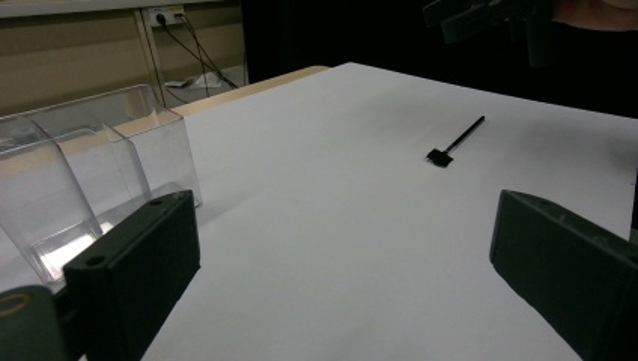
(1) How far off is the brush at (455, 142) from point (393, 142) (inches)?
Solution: Roughly 3.0 in
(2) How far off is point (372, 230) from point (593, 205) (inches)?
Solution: Roughly 8.7 in
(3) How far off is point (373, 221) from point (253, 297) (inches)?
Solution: Roughly 4.8 in
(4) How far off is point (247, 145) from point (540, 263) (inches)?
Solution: Roughly 14.2 in
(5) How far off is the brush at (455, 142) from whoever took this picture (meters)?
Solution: Roughly 0.404 m
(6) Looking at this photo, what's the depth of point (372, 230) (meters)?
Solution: Roughly 0.279 m
